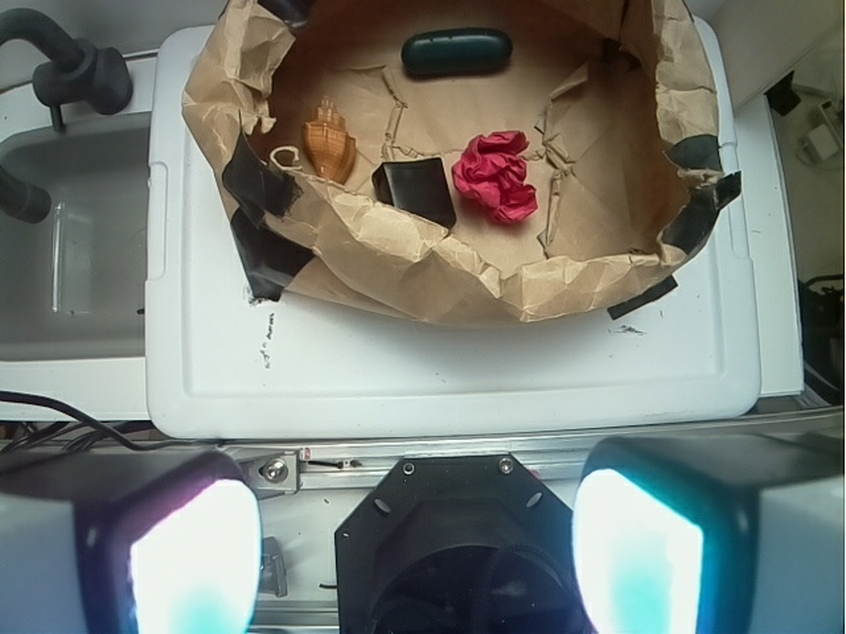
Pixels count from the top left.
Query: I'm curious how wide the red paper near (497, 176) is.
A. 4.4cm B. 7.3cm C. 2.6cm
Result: A
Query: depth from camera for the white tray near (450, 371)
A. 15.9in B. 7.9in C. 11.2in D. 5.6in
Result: C
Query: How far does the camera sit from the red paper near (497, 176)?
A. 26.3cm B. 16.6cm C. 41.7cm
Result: A
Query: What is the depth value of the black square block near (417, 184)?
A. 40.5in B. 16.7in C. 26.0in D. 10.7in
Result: D
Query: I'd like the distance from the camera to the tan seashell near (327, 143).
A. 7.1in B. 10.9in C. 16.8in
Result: B
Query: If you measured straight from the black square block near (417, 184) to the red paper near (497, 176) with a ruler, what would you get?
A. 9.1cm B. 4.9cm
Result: B
